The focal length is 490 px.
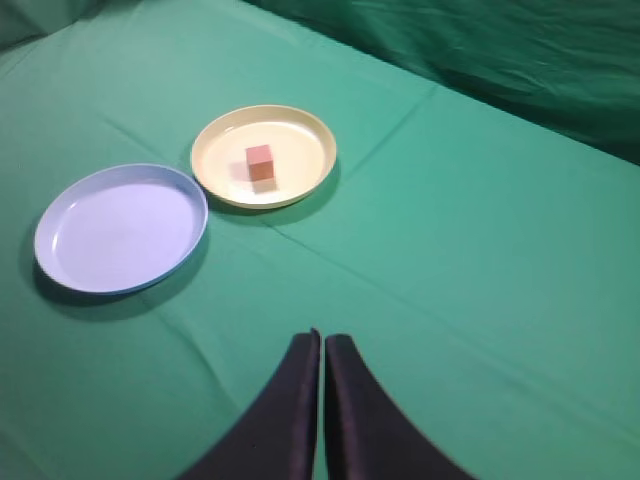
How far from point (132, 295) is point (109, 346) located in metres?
0.059

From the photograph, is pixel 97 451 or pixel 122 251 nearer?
pixel 97 451

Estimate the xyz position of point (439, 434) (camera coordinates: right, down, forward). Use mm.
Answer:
(103, 187, 435)

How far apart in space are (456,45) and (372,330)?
46.9 centimetres

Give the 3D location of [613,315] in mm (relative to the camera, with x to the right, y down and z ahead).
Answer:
(297, 95, 505)

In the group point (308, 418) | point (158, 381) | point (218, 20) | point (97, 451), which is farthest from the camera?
point (218, 20)

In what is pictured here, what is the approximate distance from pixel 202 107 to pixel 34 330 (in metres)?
0.378

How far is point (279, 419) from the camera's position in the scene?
0.078 metres

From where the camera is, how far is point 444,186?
62.7cm

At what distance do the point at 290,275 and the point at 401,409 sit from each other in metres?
0.182

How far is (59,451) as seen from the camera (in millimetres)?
432

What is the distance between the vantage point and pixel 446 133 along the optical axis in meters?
0.691

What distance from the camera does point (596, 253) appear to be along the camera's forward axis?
1.820ft

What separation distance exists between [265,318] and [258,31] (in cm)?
56.5

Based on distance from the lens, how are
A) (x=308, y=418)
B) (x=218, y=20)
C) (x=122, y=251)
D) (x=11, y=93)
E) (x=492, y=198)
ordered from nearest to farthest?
(x=308, y=418)
(x=122, y=251)
(x=492, y=198)
(x=11, y=93)
(x=218, y=20)

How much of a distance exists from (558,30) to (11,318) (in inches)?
28.63

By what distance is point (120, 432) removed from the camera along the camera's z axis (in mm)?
441

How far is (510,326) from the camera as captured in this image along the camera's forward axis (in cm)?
50.0

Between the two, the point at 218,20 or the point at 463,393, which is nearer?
the point at 463,393

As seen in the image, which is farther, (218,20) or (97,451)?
(218,20)

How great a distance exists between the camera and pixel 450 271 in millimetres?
544

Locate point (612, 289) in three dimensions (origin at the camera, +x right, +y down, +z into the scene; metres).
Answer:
(0.308, 0.072, 0.525)

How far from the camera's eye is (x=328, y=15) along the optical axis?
83.9 cm
